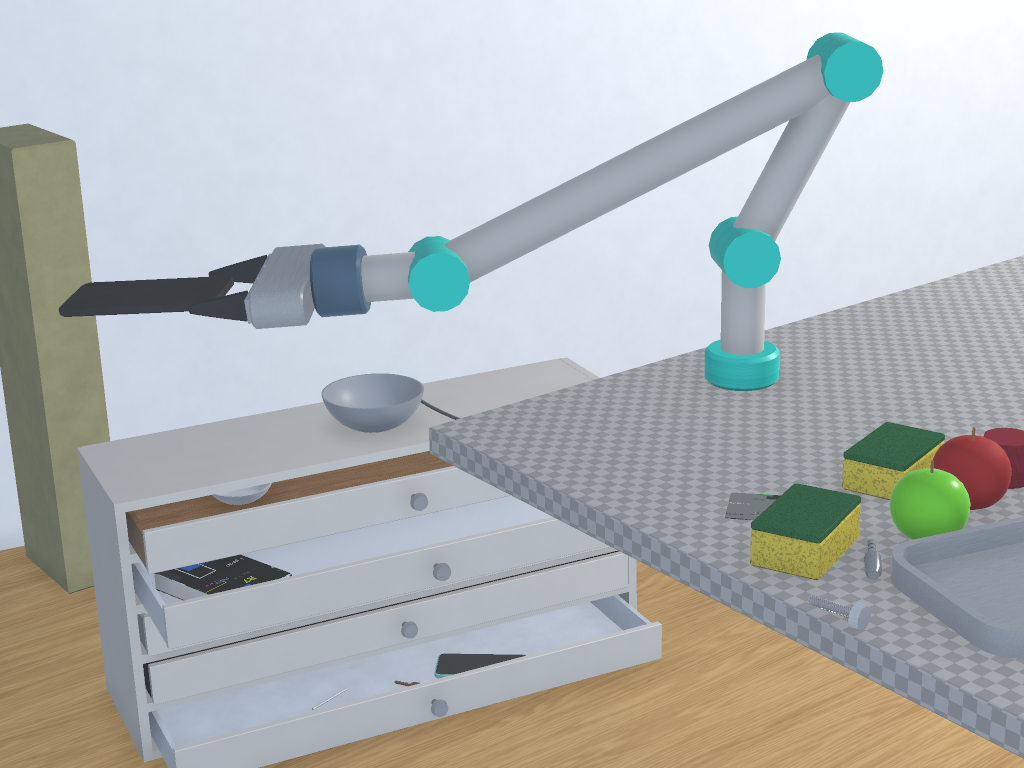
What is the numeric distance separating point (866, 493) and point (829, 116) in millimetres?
400

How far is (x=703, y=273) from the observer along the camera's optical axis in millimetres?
3859

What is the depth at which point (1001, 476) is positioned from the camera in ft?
4.633

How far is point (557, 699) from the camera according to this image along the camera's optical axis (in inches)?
107.85

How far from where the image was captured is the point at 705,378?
5.756ft

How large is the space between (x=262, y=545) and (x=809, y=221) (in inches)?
75.22

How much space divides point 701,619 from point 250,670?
826mm

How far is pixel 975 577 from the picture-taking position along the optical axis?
1316 millimetres

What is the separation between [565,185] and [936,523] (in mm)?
506

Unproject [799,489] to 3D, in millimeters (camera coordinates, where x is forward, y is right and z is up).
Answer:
(1396, 238, -87)

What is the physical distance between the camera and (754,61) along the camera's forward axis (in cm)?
374.9

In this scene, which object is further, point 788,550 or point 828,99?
point 828,99

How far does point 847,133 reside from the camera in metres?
3.918

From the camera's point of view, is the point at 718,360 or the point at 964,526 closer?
the point at 964,526

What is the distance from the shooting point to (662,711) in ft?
8.846

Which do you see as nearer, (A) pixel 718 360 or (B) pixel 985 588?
(B) pixel 985 588

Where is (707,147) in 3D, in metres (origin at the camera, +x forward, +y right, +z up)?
(1.635, 0.189, 0.229)
